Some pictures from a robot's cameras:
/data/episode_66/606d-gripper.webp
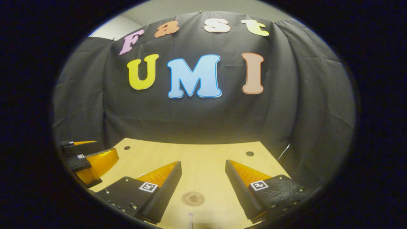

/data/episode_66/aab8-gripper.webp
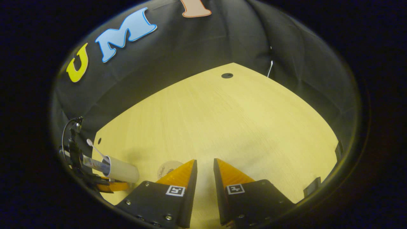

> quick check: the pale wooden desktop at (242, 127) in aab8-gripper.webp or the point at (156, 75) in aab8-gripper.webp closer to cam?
The pale wooden desktop at (242, 127) in aab8-gripper.webp is closer.
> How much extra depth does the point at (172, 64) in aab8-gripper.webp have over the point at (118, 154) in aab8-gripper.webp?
Something like 95mm.
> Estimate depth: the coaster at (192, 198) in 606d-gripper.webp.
Estimated at 281mm.
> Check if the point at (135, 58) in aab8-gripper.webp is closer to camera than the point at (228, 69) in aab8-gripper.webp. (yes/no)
Yes
